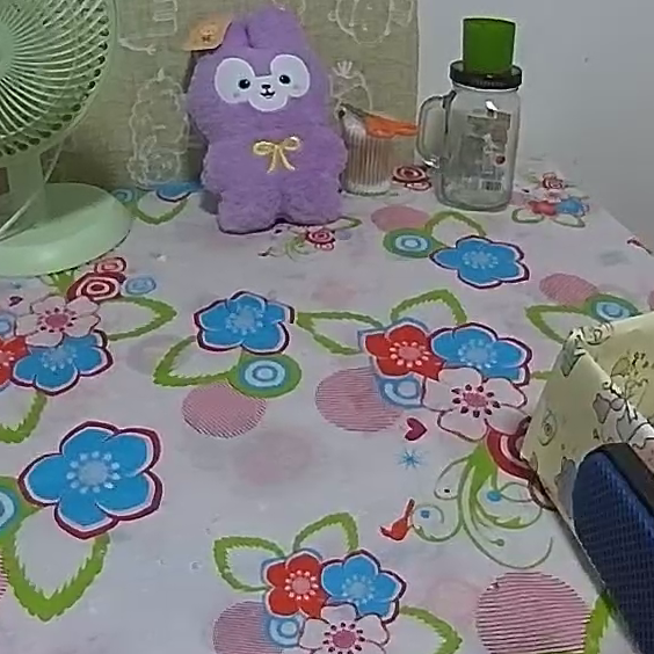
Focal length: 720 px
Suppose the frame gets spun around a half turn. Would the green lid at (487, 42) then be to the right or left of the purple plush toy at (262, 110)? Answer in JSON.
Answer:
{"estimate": "left"}
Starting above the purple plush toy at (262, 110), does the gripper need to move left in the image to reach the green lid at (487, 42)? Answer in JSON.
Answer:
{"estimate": "no"}
